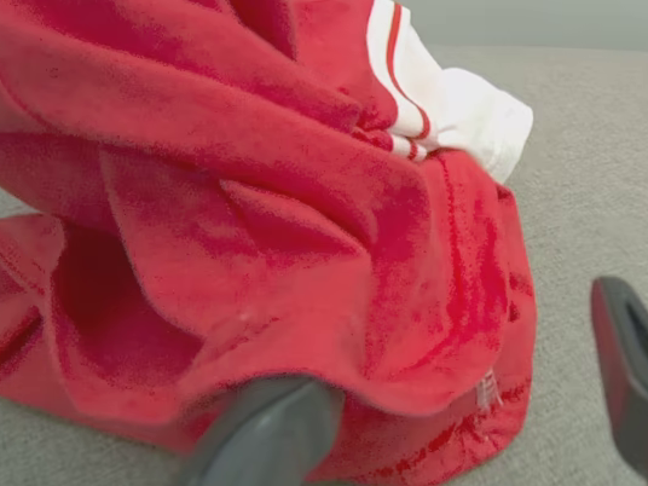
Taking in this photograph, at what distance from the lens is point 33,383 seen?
18.0cm

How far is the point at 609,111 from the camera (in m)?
0.380

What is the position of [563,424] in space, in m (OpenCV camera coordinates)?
(0.075, 0.058, 0.175)

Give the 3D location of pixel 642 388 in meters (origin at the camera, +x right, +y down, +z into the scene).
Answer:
(0.041, 0.019, 0.070)

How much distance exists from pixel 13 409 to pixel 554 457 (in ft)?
0.504

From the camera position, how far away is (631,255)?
25.3cm

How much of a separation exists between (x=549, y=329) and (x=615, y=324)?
0.133 metres

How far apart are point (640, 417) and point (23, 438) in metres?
0.163

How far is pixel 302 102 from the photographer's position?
120mm

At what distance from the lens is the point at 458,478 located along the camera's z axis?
0.527 feet

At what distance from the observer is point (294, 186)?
0.119 m

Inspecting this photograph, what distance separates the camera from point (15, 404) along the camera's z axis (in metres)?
0.187

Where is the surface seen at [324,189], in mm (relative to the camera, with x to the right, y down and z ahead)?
(0, -10, 119)

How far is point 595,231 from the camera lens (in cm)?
26.3

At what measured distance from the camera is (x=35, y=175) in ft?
0.459
